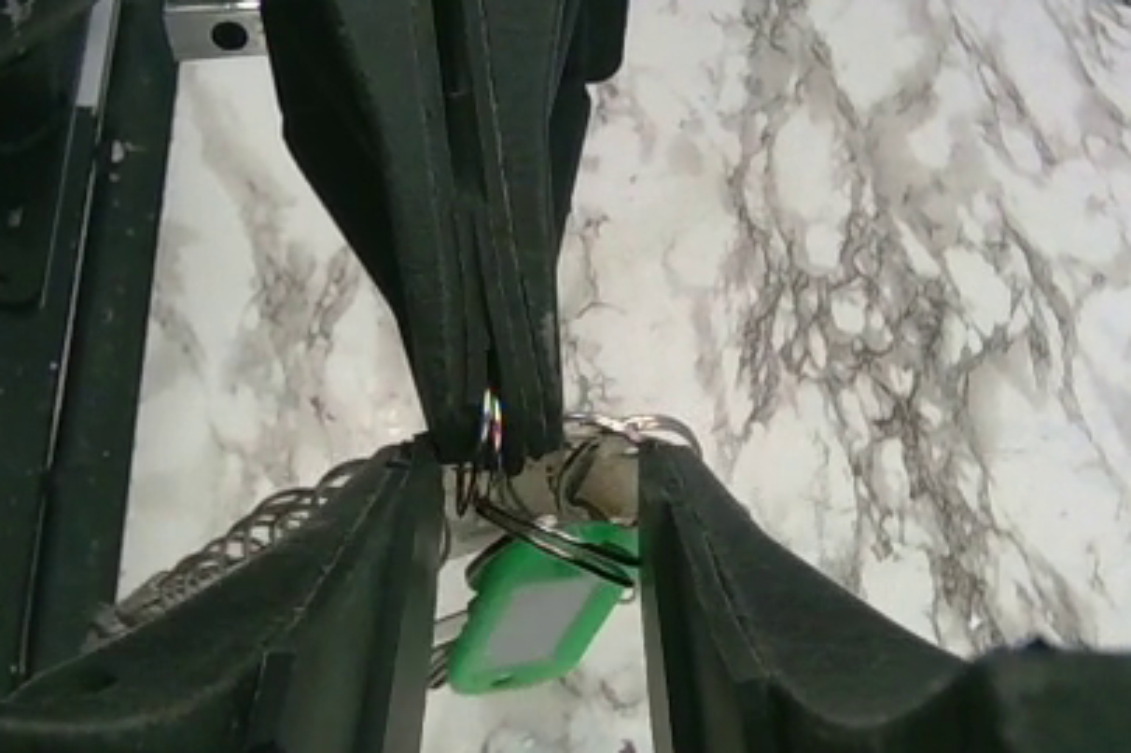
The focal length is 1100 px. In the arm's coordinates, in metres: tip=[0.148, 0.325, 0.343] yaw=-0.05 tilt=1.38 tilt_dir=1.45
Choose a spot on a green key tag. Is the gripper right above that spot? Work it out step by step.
Green key tag: at (538, 611)
Where the gripper would land: (544, 470)
Error right in the image: about 0.005 m
Error up in the image: about -0.014 m
Image right, in the arm's axes = (cos(yaw), sin(yaw)) = (cos(-0.05), sin(-0.05)) = (0.999, -0.050)
Image up, in the arm's axes = (-sin(yaw), cos(yaw)) = (0.050, 0.999)
Move = error right * image right + error up * image up = 0.005 * (0.999, -0.050) + (-0.014) * (0.050, 0.999) = (0.004, -0.014) m
Target = tip + move = (0.148, 0.325) + (0.004, -0.014) = (0.152, 0.311) m
Distance to move = sqrt(0.004^2 + (-0.014)^2) = 0.015 m
Lined up (within 0.02 m)? 0.015 < 0.02, so yes
